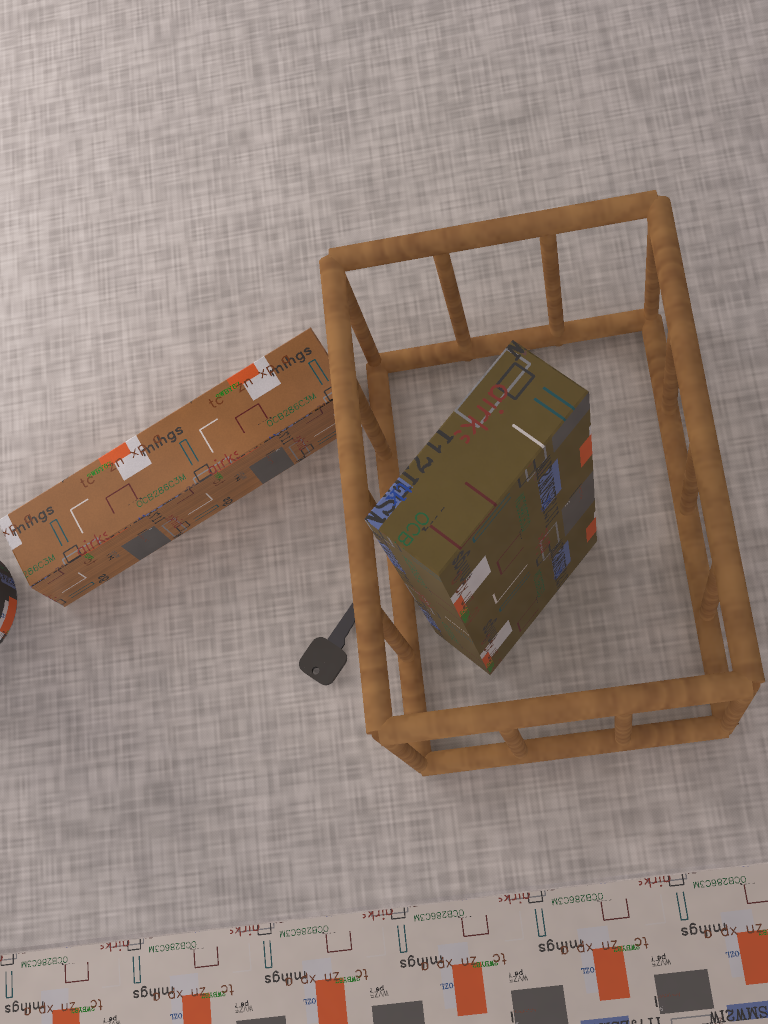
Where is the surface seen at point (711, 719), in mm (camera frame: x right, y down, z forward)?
(156, 99, 627)

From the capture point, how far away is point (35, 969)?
5.102ft

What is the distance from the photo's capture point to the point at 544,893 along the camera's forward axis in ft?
4.87

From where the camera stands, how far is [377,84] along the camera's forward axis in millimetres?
777

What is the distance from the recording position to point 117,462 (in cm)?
68.2

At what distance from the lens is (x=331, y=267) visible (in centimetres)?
59.6

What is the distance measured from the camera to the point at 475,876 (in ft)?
2.08

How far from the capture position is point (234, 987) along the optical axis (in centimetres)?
151.1

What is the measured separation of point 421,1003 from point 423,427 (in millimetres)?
968

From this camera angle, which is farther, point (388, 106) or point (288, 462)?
point (388, 106)

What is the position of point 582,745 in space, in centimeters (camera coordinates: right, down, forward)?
(9.5, 11.2, 63.2)

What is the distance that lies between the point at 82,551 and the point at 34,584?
0.03 meters

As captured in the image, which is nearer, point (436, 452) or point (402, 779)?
point (436, 452)

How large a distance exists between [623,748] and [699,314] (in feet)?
0.77

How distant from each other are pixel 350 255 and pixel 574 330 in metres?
0.15

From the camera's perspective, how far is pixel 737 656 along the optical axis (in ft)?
1.69

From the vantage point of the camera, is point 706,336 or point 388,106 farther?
point 388,106
